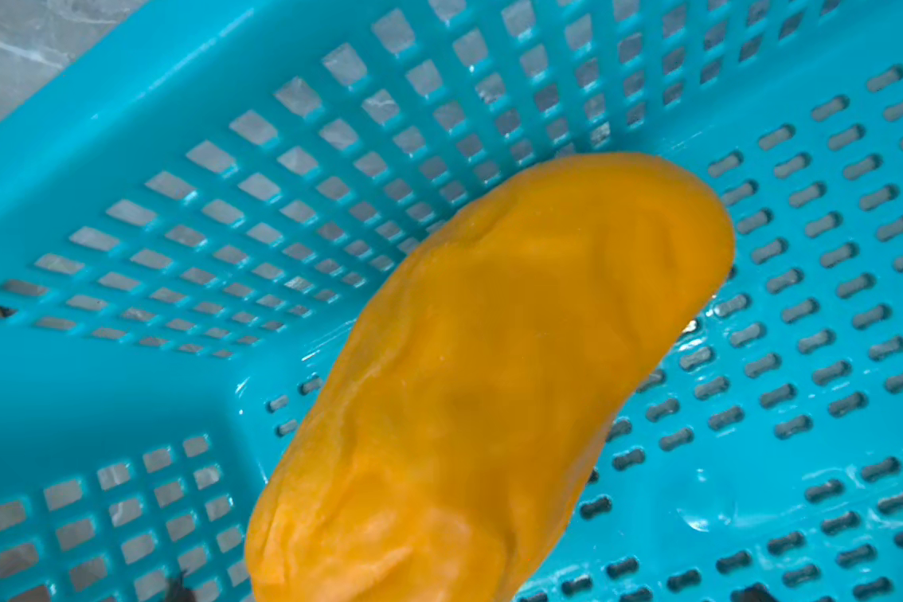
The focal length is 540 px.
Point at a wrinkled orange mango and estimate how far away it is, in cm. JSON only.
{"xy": [486, 424], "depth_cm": 11.9}
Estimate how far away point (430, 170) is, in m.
0.14
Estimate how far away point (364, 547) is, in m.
0.12
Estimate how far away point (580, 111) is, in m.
0.14
